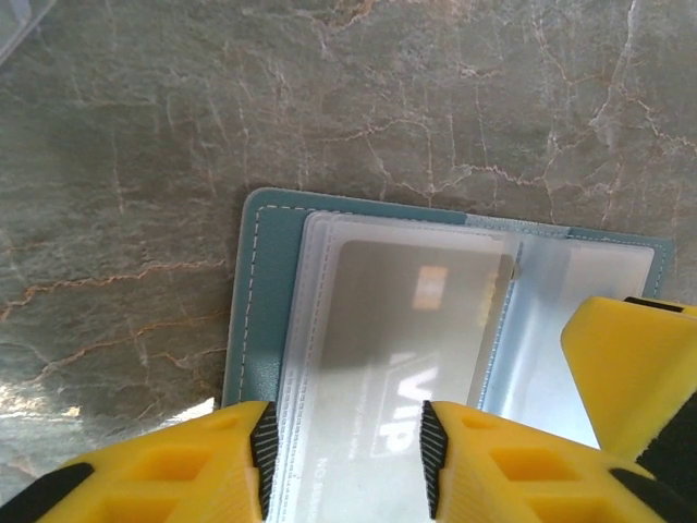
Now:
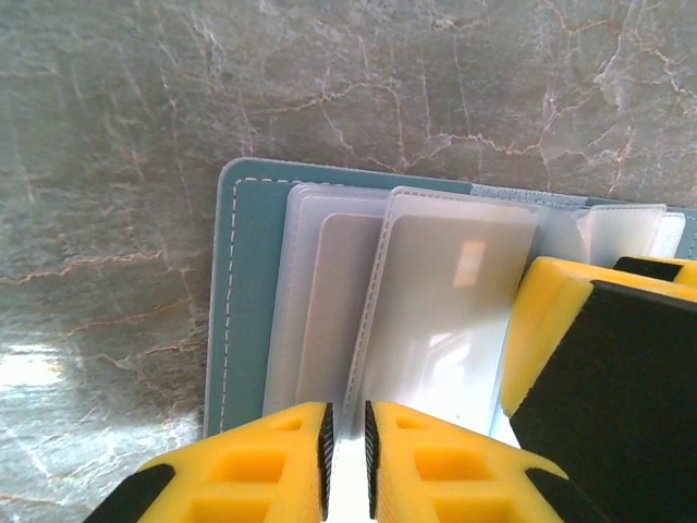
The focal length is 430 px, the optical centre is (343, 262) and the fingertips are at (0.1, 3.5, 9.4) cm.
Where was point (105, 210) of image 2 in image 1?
[181, 222]
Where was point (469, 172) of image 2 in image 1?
[486, 199]
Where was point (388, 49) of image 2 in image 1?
[422, 92]
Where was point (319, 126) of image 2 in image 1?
[364, 155]
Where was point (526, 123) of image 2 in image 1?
[533, 158]
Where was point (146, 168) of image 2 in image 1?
[219, 185]
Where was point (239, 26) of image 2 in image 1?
[304, 69]
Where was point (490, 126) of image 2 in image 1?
[504, 160]
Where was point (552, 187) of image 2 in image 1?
[554, 215]
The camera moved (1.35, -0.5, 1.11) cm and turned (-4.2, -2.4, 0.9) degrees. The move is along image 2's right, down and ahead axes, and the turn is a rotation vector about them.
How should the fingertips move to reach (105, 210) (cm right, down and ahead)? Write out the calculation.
In image 1: (181, 222)
Lens distortion: small
With the camera's turn undone = (181, 222) rotated by (4.2, 2.4, -0.9) degrees = (199, 193)
Shift in x = 199 − 105 = 94 px
Pixels from centre = 199 − 343 = -144 px
Depth = (focal length × move right − pixels from centre × move ahead) / shift = (430 × 1.35 − (-144) × 1.11) / 94 = (580.5 − (-159.84)) / 94 = 740.34 / 94 = 7.9 cm
Right of the camera = (x − centre x) × depth / focal length = (105 − 343) × 7.9 / 430 = -4.4 cm
Down from the camera = (y − centre y) × depth / focal length = (210 − 262) × 7.9 / 430 = -1.0 cm
Offset = (right, down, depth) − fingertips = (-4.4, -1.0, 7.9) − (0.1, 3.5, 9.4) = (-4.5, -4.5, -1.5) cm
Between the fingers? no
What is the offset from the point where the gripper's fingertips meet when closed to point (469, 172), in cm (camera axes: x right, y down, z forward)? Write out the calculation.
In image 1: (486, 199)
Lens distortion: small
With the camera's turn undone = (486, 199) rotated by (4.2, 2.4, -0.9) degrees = (507, 163)
Shift in x = 507 − 469 = 38 px
Pixels from centre = 507 − 343 = 164 px
Depth = (focal length × move right − pixels from centre × move ahead) / shift = (430 × 1.35 − 164 × 1.11) / 38 = (580.5 − 182.04) / 38 = 398.46 / 38 = 10.5 cm
Right of the camera = (x − centre x) × depth / focal length = (469 − 343) × 10.5 / 430 = 3.1 cm
Down from the camera = (y − centre y) × depth / focal length = (172 − 262) × 10.5 / 430 = -2.2 cm
Offset = (right, down, depth) − fingertips = (3.1, -2.2, 10.5) − (0.1, 3.5, 9.4) = (3.0, -5.7, 1.1) cm
Between the fingers? no
